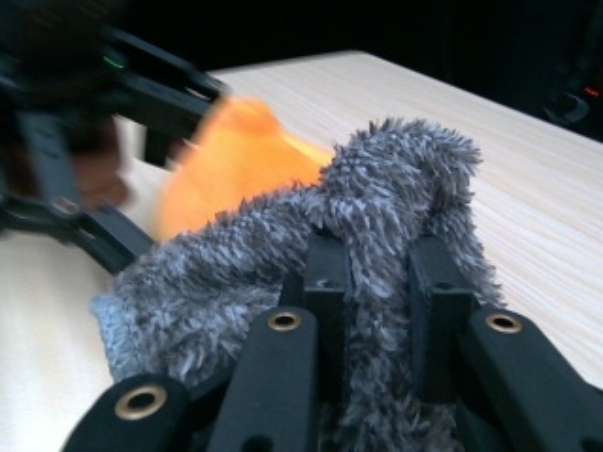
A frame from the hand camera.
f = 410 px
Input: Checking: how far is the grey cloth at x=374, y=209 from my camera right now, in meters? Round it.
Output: 0.08 m
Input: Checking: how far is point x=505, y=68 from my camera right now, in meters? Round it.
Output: 1.47 m
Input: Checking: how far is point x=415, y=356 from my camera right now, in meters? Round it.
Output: 0.08 m
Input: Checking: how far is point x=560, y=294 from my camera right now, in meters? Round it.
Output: 0.26 m
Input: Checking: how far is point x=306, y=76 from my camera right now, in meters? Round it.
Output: 0.61 m
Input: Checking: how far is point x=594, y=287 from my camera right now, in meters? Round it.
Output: 0.27 m
